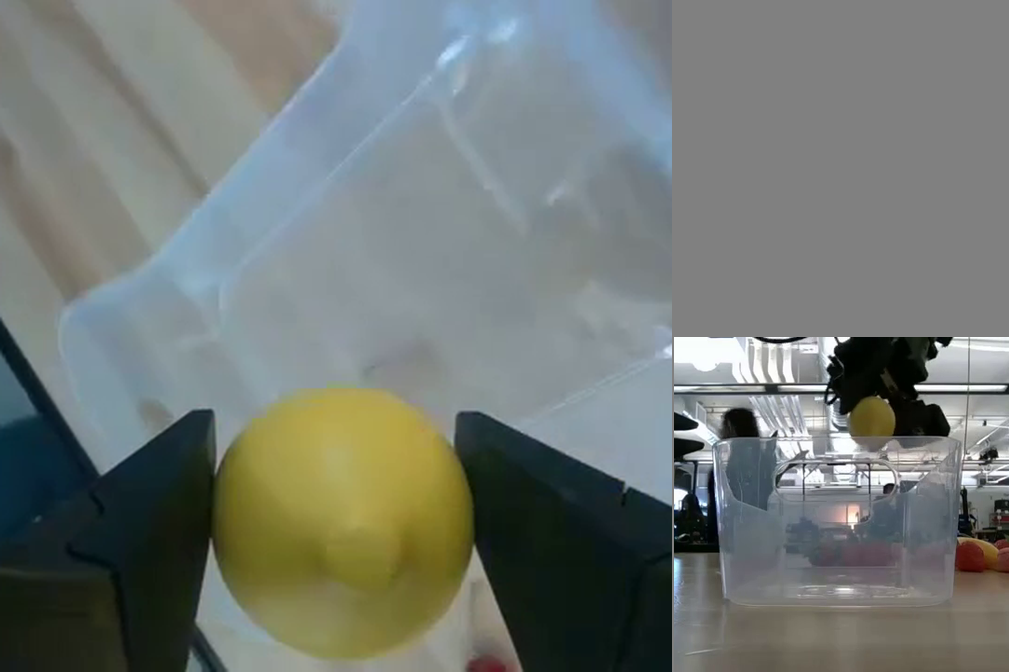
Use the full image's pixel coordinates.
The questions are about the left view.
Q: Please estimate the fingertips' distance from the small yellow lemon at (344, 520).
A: 2.7 cm from the fingertips.
